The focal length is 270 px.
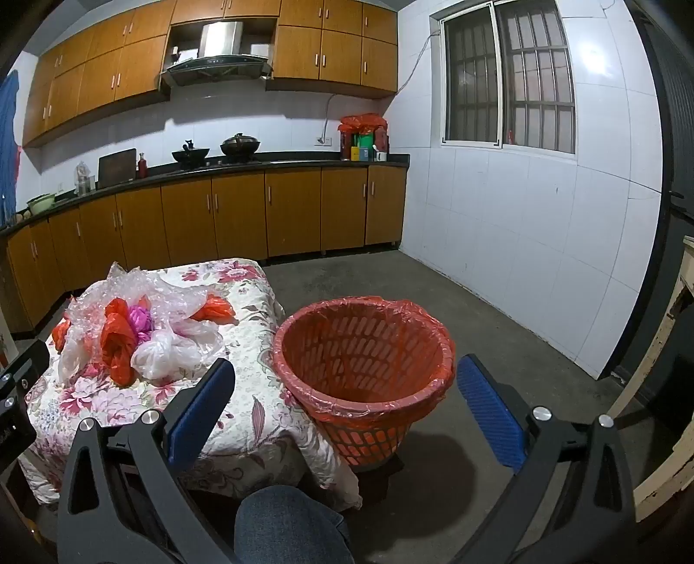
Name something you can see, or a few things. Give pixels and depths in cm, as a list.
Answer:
- red lattice bin [364, 360]: 56.6 cm
- white tiled wall [541, 242]: 112.5 cm

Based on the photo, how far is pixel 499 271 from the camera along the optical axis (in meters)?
1.44

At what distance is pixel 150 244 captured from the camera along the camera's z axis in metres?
1.53

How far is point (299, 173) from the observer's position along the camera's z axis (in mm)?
1797

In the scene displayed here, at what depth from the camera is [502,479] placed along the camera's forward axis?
21.35 inches

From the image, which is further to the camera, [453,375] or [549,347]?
[549,347]

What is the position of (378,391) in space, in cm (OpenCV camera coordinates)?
(7.4, 24.8, 57.2)

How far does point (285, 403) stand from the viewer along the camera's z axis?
30.0 cm

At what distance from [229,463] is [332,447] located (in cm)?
13.9

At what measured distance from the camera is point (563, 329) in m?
1.04

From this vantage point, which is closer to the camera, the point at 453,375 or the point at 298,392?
the point at 298,392

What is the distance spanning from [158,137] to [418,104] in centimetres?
223.2

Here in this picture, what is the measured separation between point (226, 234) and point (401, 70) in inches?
81.40

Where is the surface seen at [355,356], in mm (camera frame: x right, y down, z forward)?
(20, 162, 565)

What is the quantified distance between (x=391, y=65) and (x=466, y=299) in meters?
2.12

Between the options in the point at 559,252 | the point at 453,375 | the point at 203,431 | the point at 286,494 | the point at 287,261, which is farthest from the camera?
the point at 287,261

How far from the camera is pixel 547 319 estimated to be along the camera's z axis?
1144mm

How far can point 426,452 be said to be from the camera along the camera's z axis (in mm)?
680
